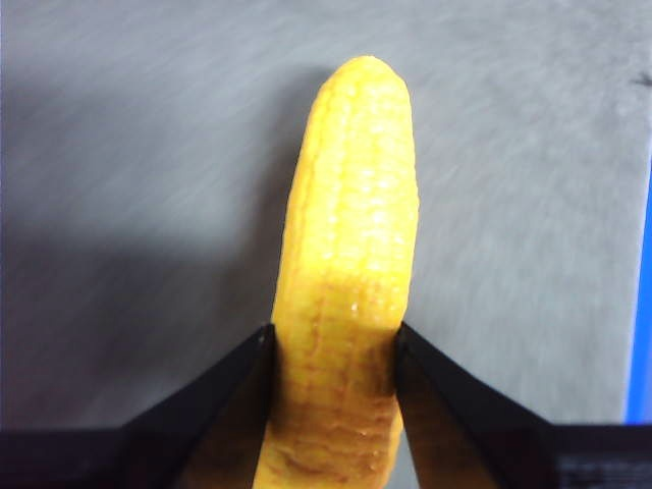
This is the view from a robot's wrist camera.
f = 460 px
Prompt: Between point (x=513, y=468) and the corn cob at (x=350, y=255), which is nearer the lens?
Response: Point (x=513, y=468)

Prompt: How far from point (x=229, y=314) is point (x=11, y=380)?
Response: 0.078 m

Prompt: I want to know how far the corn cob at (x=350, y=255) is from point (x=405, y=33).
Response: 0.098 m

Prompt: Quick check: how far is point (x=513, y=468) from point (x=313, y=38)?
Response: 0.151 m

